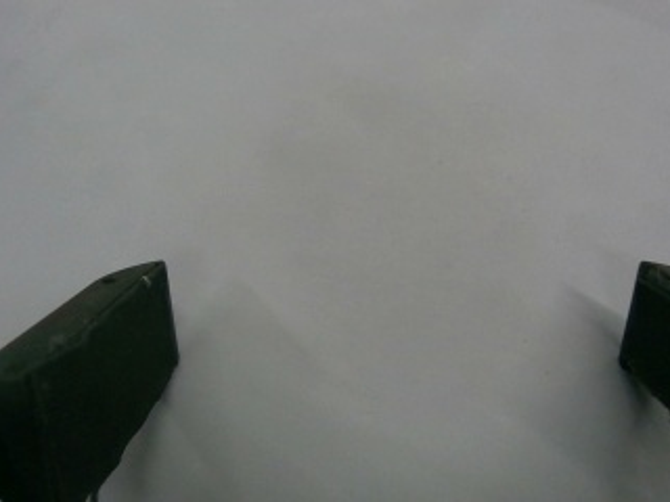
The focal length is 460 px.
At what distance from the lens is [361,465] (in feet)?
0.286

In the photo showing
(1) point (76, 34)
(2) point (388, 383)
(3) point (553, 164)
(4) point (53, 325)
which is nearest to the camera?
(4) point (53, 325)

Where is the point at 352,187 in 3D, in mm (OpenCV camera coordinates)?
(5, -16, 115)

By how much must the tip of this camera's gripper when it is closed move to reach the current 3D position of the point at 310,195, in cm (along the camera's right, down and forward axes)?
(-2.0, -2.0, 0.3)

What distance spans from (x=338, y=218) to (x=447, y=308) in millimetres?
34

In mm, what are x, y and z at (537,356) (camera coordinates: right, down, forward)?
(43, 22, 94)

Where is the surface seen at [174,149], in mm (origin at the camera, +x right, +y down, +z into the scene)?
(-42, -27, 123)

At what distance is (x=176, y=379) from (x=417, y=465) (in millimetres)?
52

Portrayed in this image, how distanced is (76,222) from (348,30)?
95 mm

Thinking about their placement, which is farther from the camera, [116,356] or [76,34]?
[76,34]

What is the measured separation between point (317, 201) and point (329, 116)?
0.091 feet

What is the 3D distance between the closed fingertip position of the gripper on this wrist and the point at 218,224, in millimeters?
44

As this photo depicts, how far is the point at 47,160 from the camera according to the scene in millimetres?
123

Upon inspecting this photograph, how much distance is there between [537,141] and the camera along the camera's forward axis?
0.118 metres

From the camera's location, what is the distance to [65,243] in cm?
11.2

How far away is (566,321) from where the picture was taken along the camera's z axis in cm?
9.7

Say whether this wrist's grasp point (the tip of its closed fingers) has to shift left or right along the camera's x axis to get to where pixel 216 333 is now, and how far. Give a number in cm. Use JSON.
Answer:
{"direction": "left", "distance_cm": 4.0}

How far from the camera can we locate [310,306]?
4.00 inches

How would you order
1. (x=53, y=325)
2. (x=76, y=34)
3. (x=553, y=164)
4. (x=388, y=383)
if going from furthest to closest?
(x=76, y=34)
(x=553, y=164)
(x=388, y=383)
(x=53, y=325)

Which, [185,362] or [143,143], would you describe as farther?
[143,143]

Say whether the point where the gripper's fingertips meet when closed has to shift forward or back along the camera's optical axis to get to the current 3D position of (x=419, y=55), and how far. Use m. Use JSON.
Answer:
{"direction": "forward", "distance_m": 0.022}

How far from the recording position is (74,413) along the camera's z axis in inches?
2.39

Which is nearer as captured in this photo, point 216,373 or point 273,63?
point 216,373

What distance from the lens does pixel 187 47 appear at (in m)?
0.140

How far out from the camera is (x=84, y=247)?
11.1cm

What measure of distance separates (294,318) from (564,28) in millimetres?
121

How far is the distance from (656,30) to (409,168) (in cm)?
9.5
